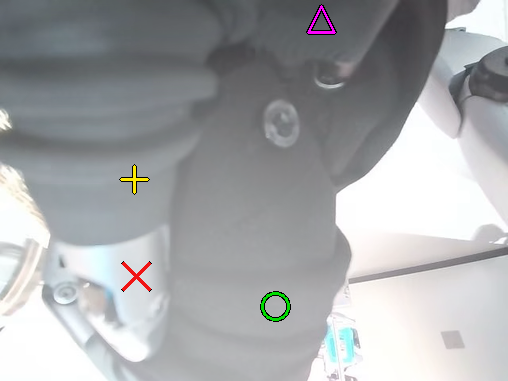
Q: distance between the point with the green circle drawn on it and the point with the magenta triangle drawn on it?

3.0 inches

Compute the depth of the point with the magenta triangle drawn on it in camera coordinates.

2.5 inches

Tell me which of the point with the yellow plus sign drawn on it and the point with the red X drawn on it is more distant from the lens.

the point with the red X drawn on it

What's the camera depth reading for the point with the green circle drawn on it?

2.8 inches

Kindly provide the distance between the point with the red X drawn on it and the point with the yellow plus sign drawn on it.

1.5 inches

